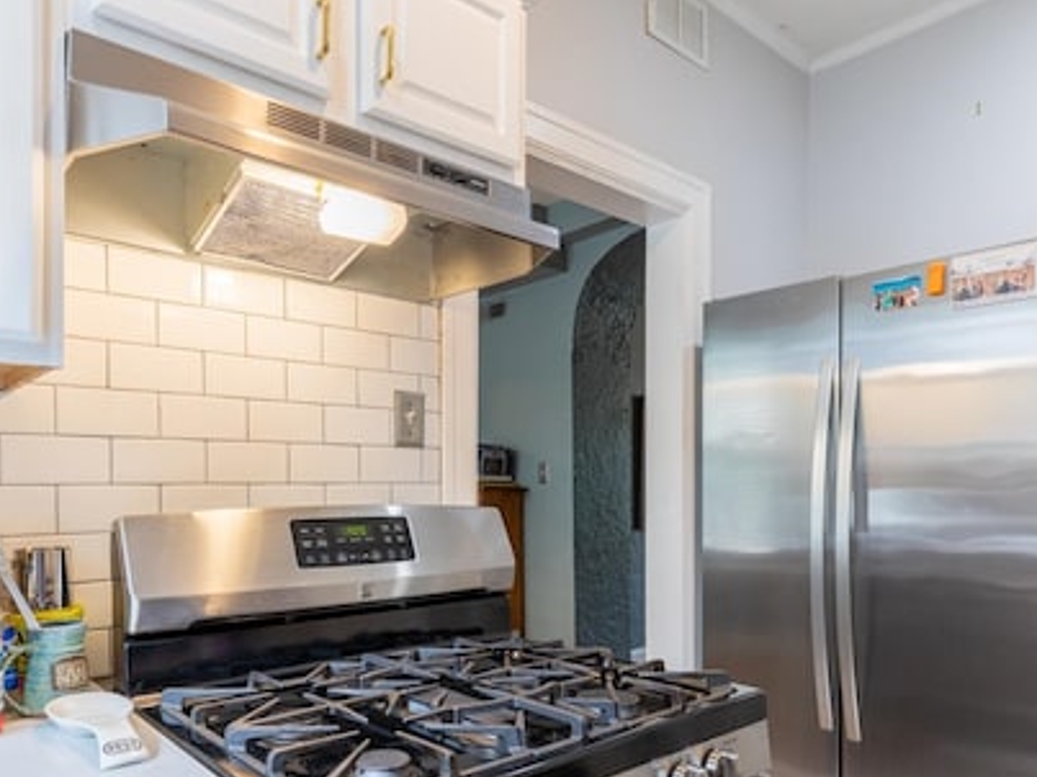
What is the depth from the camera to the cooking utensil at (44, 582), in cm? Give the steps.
Edges: (44, 544), (44, 611)
Real size across the view: about 10.2 cm
Size in pixels = 611 - 544 = 67 px
Focal length: about 820 px
Depth = focal length * real size / size in pixels = 820 * 10.2 / 67 = 124.8 cm
